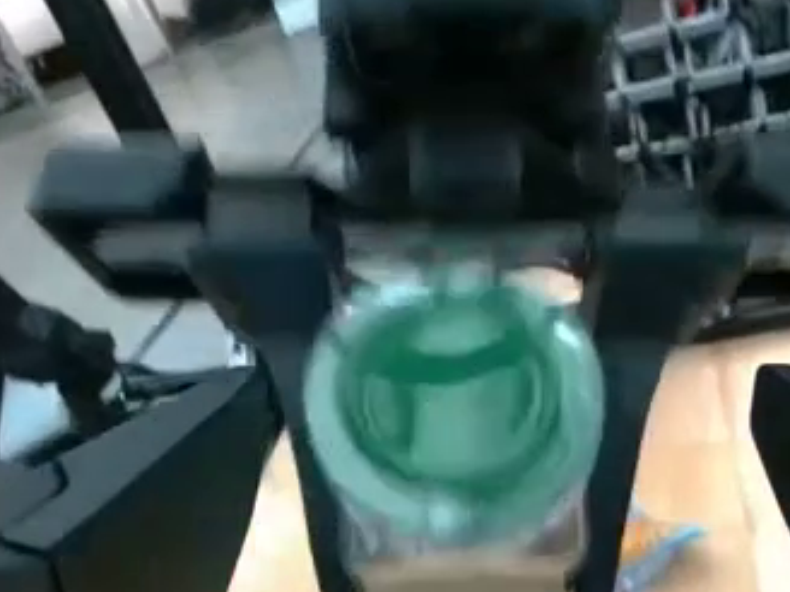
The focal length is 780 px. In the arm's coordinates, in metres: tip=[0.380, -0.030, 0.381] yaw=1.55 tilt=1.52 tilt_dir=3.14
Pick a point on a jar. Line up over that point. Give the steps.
Jar: pixel (449, 424)
Where the gripper would land: (523, 440)
Offset right in the picture ≈ -0.010 m
Offset up in the picture ≈ 0.006 m
Picture right, in the arm's axes = (cos(yaw), sin(yaw)) = (cos(1.55), sin(1.55)) = (0.021, 1.000)
Picture up, in the arm's axes = (-sin(yaw), cos(yaw)) = (-1.000, 0.021)
Move = offset right * picture right + offset up * picture up = -0.010 * (0.021, 1.000) + 0.006 * (-1.000, 0.021) = (-0.006, -0.010) m
New position = tip + move = (0.380, -0.030) + (-0.006, -0.010) = (0.374, -0.040) m
Distance to move = sqrt((-0.006)^2 + (-0.010)^2) = 0.012 m
Lined up before moving (within 0.02 m)? 0.012 < 0.02, so yes
